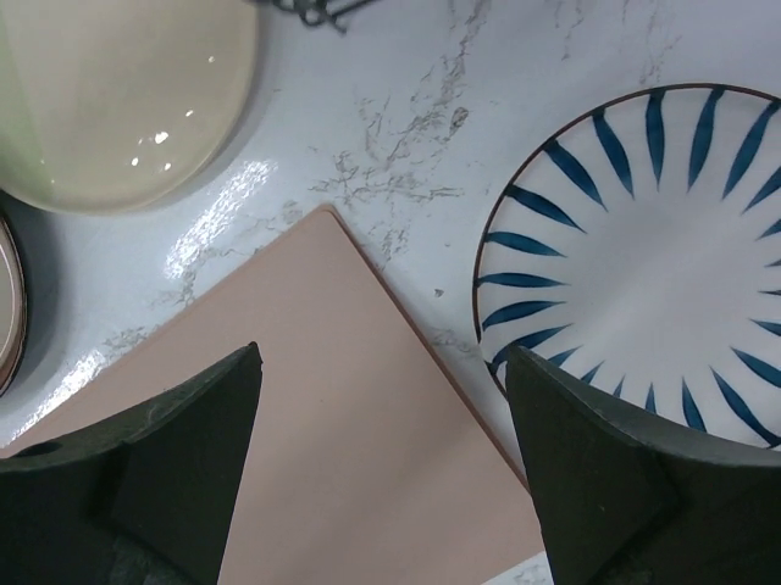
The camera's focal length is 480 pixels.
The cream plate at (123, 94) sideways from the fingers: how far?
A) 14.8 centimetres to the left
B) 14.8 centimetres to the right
A

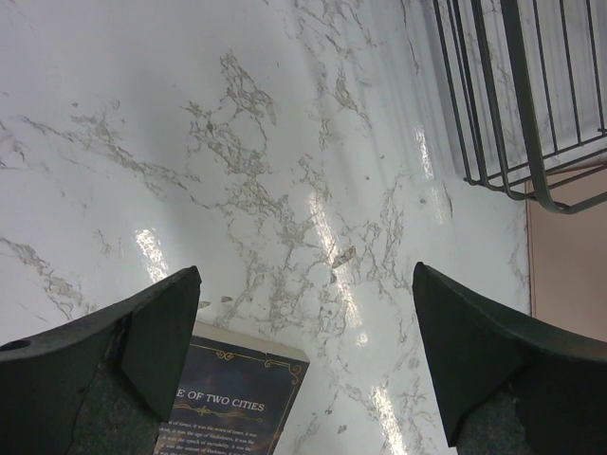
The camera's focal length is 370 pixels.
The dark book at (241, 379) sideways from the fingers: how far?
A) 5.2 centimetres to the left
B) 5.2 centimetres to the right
A

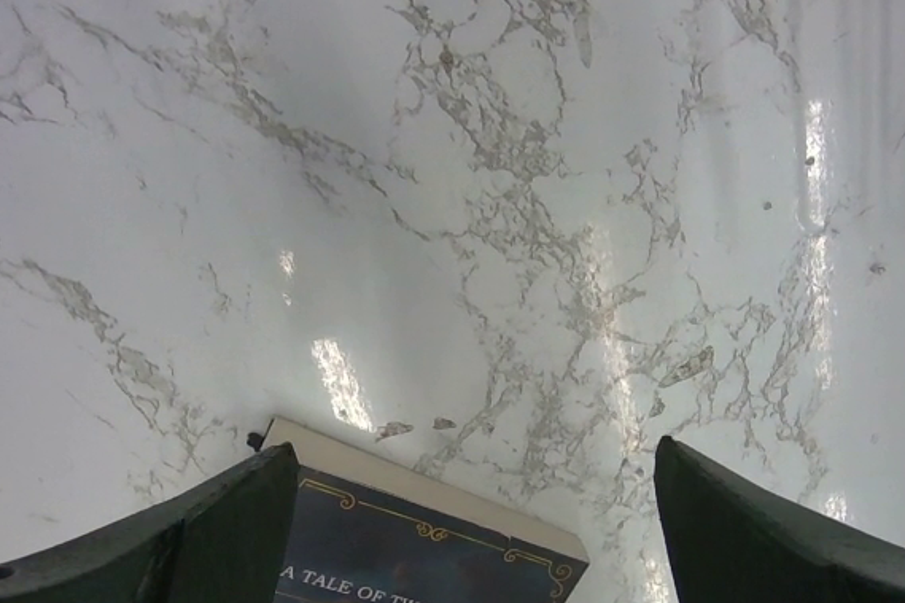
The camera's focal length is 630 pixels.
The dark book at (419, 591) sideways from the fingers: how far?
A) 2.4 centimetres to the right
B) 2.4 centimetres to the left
B

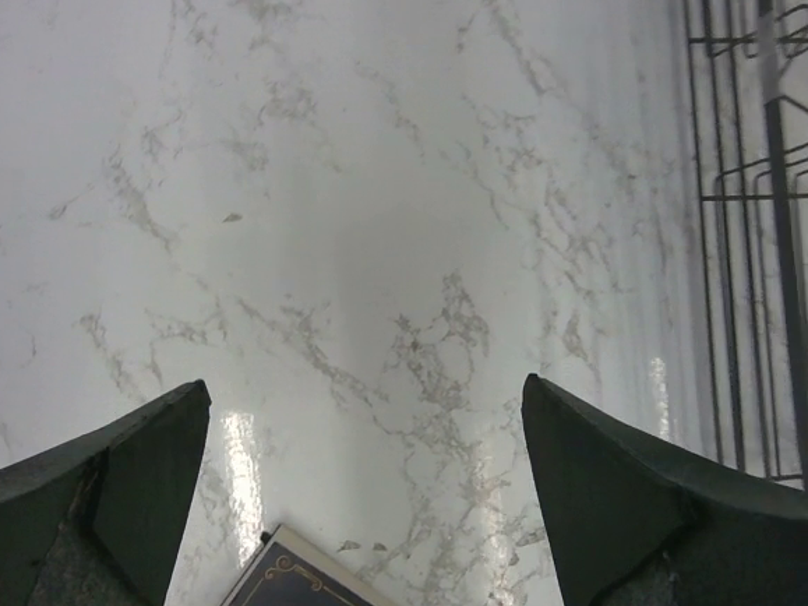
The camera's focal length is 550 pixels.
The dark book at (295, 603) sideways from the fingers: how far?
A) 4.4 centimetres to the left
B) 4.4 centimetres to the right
A

